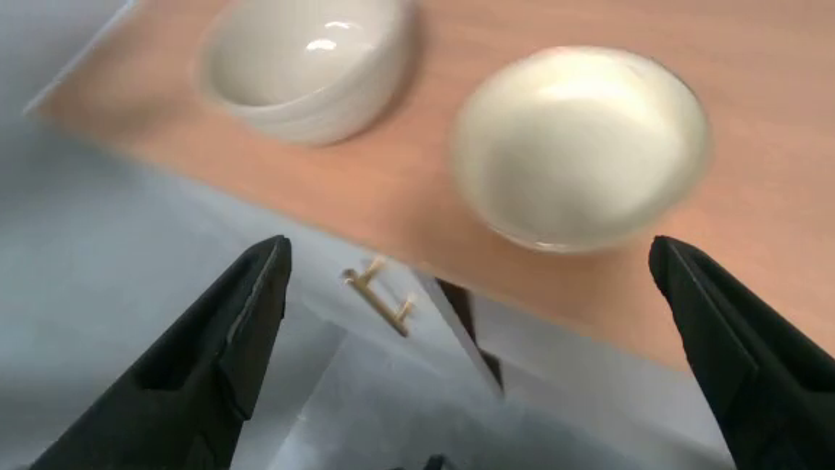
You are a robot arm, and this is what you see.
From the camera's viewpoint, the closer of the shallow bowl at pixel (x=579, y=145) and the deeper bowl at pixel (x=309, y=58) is the shallow bowl.
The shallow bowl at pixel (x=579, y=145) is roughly 15.2 centimetres across.
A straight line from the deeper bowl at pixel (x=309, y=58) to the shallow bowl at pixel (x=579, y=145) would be 21.6 centimetres long.
